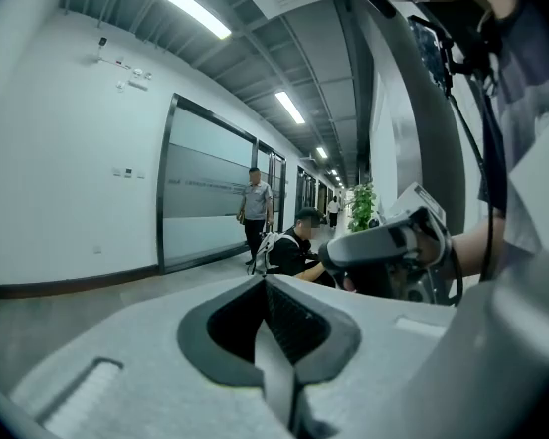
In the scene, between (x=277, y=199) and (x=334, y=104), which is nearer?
(x=334, y=104)

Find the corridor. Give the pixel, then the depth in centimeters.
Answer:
(257, 205), 227.0 centimeters

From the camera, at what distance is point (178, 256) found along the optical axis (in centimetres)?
200.4

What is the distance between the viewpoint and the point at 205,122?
6.909 ft

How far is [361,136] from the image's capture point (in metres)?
3.835

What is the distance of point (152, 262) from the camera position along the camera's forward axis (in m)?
1.646

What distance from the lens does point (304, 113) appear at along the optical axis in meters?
2.968

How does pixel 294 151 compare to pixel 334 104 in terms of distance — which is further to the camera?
pixel 294 151

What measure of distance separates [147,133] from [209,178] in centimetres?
118.7

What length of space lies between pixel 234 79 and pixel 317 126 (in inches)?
99.20

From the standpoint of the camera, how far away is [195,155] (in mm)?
2070

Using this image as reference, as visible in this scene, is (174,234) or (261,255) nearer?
(261,255)

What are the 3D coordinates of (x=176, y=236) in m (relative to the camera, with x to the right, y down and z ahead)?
(-1.420, 0.272, 1.957)

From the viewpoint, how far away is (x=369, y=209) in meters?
2.289

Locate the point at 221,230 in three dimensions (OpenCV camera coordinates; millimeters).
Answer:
(-994, 216, 2732)

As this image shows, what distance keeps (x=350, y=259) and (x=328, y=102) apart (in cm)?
317.8

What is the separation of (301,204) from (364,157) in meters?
2.837

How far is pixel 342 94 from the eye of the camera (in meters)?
1.955
